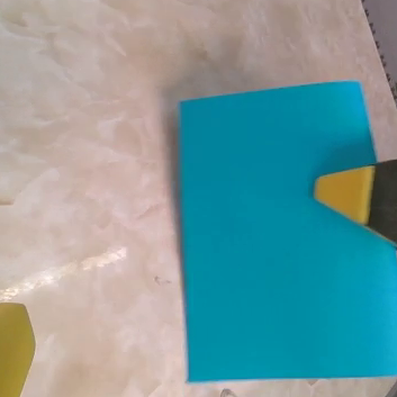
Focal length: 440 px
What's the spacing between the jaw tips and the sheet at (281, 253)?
Around 18.8 cm.
